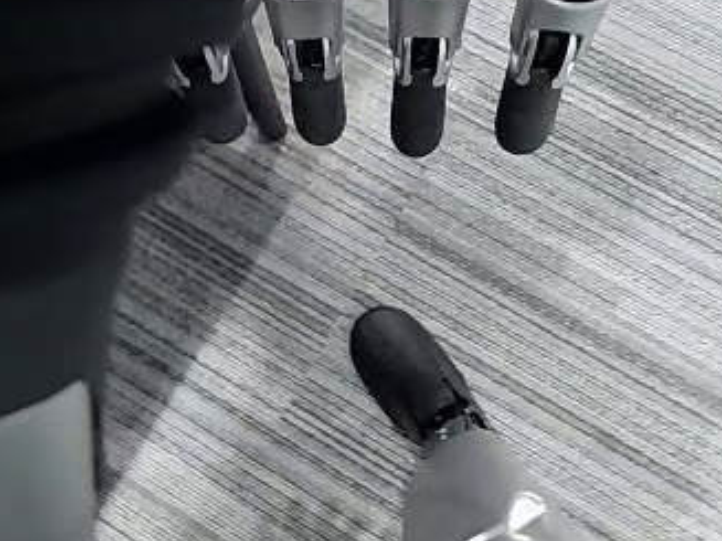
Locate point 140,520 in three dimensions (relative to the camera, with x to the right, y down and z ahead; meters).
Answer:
(-0.181, 0.205, 0.565)

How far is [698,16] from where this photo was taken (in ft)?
2.07

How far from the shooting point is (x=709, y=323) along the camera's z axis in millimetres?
580

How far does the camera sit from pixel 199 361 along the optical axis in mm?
589

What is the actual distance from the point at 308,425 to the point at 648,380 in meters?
0.28

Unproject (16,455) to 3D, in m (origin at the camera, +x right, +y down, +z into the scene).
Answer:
(-0.038, 0.021, 0.077)

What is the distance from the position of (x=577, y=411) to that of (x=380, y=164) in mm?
269

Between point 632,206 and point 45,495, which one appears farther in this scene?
point 632,206

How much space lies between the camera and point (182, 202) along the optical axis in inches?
24.39

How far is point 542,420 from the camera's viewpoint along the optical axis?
567 mm

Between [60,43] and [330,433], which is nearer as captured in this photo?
[60,43]

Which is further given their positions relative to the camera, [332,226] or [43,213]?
[332,226]

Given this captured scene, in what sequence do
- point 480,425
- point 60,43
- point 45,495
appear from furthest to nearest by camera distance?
point 480,425 > point 45,495 > point 60,43

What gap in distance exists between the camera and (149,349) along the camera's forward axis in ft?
1.95

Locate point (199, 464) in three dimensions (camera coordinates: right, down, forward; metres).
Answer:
(-0.134, 0.161, 0.571)

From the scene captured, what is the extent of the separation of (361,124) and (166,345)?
25.8cm

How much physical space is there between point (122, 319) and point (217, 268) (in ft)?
0.30

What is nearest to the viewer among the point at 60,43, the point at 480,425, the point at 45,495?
the point at 60,43

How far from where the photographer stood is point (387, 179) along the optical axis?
614 millimetres

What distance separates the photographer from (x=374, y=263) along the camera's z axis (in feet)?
1.96

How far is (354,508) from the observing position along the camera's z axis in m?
0.56

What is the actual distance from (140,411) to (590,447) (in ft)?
1.23

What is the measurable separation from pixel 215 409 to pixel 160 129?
21.04 inches
